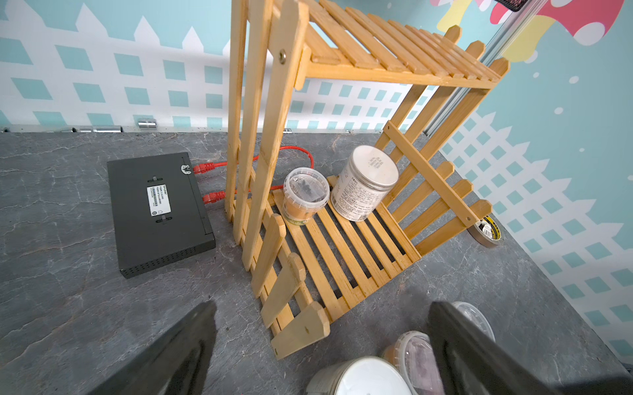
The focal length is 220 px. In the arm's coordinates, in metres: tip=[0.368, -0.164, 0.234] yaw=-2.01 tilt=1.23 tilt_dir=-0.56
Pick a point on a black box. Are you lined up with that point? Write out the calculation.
Black box: at (157, 208)
Spot straight below the gripper: (259, 372)
Gap right in the picture ~ -0.164 m
Gap up in the picture ~ 0.155 m
Picture right, in the arm's axes = (cos(yaw), sin(yaw)) = (cos(-2.01), sin(-2.01)) = (-0.425, -0.905)
Picture up, in the arm's axes = (-sin(yaw), cos(yaw)) = (0.905, -0.425)
Move = gap right * picture right + gap up * picture up = -0.164 * (-0.425, -0.905) + 0.155 * (0.905, -0.425) = (0.210, 0.083) m
Target = tip + move = (0.368, -0.164) + (0.210, 0.083) = (0.578, -0.081) m
Distance to move = sqrt(0.210**2 + 0.083**2) = 0.226 m
Lined up (within 0.02 m)? 0.226 >= 0.02, so no
